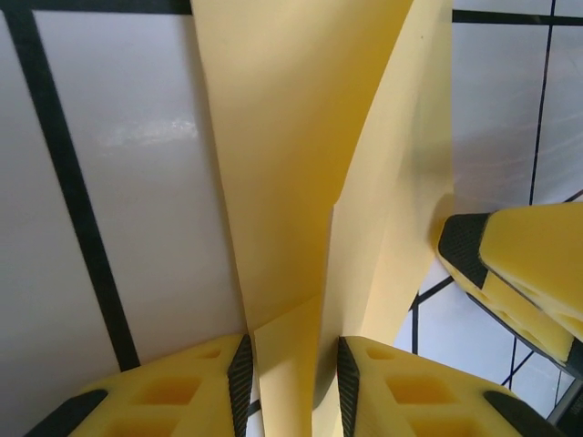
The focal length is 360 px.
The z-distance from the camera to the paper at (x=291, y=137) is 9.1 cm.
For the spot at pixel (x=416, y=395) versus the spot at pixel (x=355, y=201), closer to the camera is the spot at pixel (x=416, y=395).
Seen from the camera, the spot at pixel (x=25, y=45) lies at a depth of 5.6 cm.
